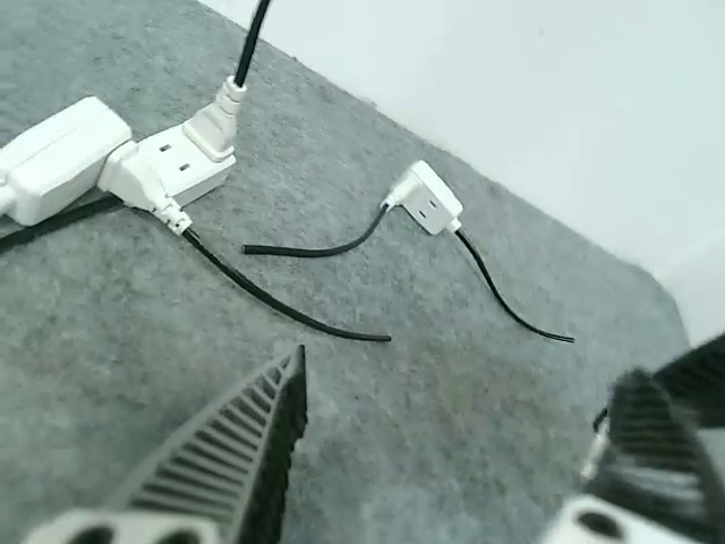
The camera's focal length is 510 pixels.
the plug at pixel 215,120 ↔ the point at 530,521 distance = 25.6cm
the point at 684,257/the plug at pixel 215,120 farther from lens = the point at 684,257
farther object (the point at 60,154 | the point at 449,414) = the point at 449,414
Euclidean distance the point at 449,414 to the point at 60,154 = 21.8cm
